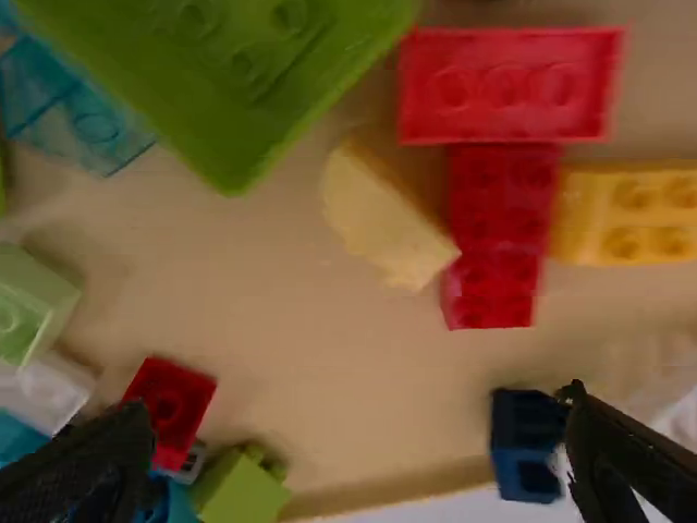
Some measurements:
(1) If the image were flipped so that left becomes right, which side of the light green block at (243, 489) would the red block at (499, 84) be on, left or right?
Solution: left
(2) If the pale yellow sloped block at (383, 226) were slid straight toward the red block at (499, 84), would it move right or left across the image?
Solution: right
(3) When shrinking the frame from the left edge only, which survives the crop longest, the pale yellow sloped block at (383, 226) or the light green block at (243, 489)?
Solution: the pale yellow sloped block
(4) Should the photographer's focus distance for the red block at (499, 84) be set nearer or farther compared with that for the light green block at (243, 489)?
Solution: nearer
